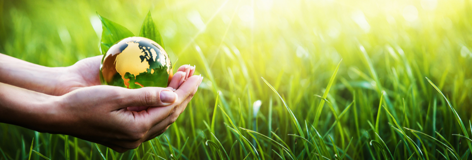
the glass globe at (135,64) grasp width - 77 mm
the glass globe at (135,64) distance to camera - 310 mm
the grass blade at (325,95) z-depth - 397 mm
